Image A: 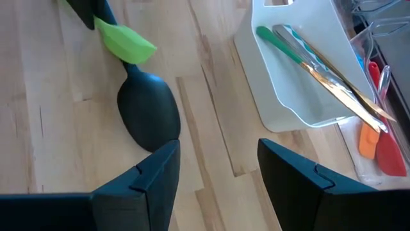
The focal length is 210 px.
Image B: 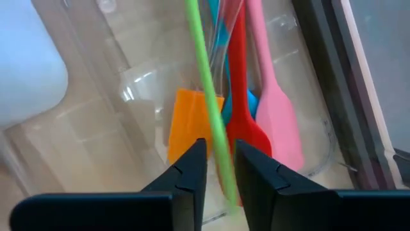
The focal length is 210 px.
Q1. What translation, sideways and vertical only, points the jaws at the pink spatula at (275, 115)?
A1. Adjust 4.1 centimeters right and 0.2 centimeters up.

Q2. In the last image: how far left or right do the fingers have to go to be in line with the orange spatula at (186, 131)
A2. Roughly 2.3 centimeters left.

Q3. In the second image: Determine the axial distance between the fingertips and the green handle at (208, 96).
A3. Something like 3.6 centimeters.

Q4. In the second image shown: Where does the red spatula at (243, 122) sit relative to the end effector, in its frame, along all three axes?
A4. Go 1.6 centimeters right, 0.1 centimeters up and 3.4 centimeters forward.

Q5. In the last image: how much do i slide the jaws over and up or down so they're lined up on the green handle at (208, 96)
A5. Shift 0.8 centimeters left and 1.8 centimeters up.

